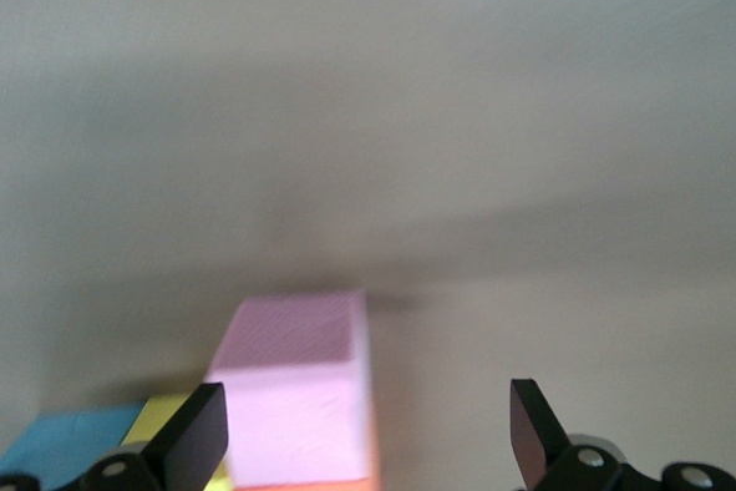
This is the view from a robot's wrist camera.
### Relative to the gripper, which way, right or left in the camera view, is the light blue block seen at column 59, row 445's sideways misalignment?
left

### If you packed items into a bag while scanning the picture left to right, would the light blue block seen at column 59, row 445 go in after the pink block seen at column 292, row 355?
no

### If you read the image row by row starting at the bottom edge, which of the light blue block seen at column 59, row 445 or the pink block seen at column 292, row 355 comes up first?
the light blue block

